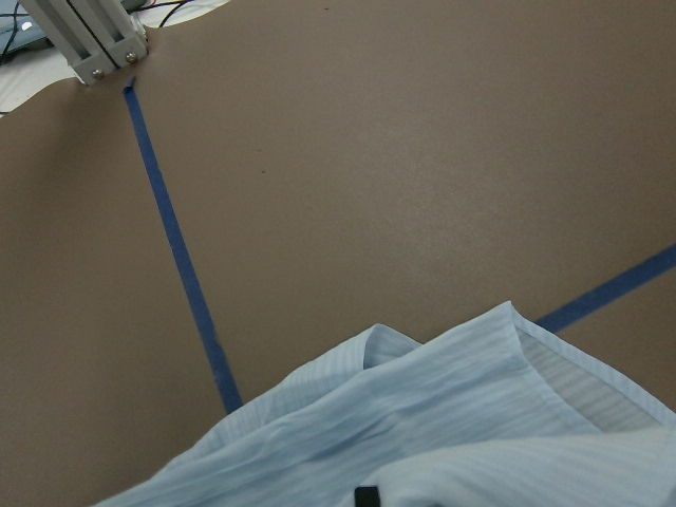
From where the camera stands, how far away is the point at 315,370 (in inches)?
10.37

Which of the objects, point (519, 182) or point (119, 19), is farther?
point (119, 19)

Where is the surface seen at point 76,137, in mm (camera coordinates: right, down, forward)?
(-225, -98, 418)

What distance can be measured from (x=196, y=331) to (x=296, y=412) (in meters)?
0.085

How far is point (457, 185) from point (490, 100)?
74 mm

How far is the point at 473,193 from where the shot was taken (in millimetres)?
301

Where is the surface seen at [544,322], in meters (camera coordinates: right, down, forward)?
(0.106, 0.037, 0.252)

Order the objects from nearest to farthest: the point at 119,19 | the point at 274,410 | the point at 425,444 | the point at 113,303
the point at 425,444 → the point at 274,410 → the point at 113,303 → the point at 119,19

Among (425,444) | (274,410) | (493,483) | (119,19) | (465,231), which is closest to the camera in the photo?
(493,483)

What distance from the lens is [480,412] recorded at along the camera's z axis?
237 mm

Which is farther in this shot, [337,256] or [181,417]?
[337,256]

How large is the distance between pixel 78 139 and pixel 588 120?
39.5 centimetres

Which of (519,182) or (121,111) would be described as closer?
(519,182)

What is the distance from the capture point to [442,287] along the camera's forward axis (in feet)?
0.899

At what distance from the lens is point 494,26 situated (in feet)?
1.211

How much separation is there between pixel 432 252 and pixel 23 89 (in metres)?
0.659

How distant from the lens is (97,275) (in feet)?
1.109

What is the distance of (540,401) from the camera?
0.233m

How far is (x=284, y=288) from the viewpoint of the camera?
0.299 m

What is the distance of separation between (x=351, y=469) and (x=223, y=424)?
73 millimetres

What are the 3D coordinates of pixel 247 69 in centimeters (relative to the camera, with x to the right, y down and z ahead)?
(-7.7, -15.4, 41.1)

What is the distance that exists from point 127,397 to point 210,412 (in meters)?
0.056

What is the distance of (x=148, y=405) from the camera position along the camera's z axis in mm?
280
